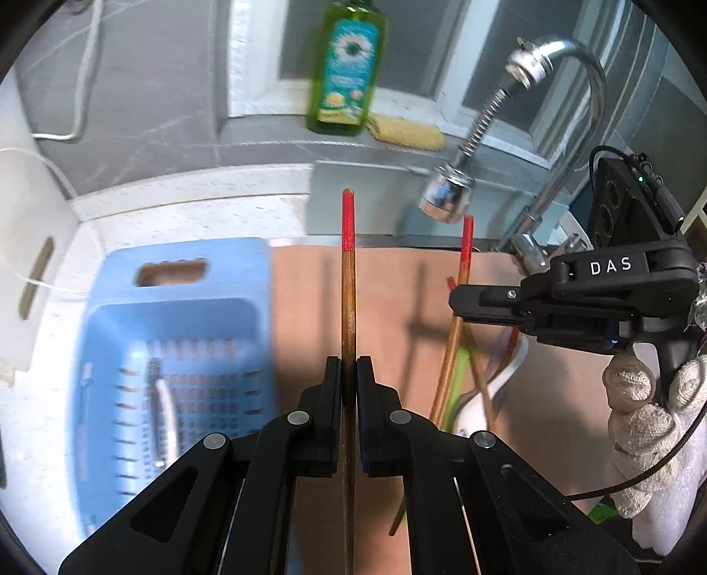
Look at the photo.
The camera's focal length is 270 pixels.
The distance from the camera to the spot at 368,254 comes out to 31.1 cm.
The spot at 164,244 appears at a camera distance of 20.8 cm.
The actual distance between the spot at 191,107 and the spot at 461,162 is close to 32.8 cm.
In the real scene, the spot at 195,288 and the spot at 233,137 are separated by 26.0 cm, point to point.
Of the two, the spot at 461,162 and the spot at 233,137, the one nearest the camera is the spot at 461,162.
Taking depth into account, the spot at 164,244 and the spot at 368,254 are 22.1 cm apart.
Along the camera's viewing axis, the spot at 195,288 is 19.0 cm out.
